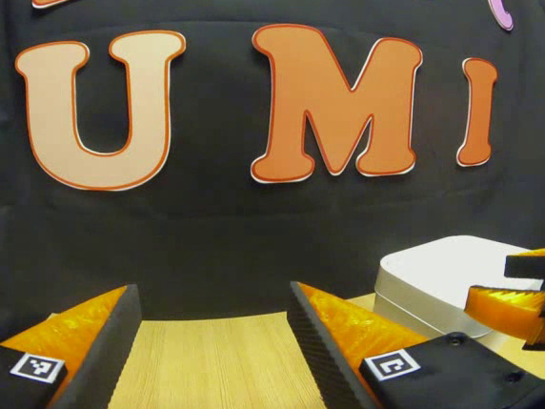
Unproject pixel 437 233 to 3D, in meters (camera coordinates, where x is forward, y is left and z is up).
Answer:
(0.696, -0.423, -0.097)

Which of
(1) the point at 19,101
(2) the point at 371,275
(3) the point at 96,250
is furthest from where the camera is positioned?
(2) the point at 371,275

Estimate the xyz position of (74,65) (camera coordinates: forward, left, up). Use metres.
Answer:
(0.367, 0.315, 0.250)

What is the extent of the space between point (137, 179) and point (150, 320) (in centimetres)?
40.5

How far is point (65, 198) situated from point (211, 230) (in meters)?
0.27

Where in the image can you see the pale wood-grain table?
(213, 389)

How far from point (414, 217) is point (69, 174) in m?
0.72

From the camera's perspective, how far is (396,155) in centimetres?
59.1

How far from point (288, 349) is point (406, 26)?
829mm

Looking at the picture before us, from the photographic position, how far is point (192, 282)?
23.50 inches

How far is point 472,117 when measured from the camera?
0.60 metres

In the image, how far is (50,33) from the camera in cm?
33.5

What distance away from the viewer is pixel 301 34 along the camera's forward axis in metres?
0.46

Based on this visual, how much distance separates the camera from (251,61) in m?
0.45

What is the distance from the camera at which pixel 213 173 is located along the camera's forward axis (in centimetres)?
50.4

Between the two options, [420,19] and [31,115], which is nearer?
[31,115]

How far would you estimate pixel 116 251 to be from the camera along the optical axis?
1.699 feet
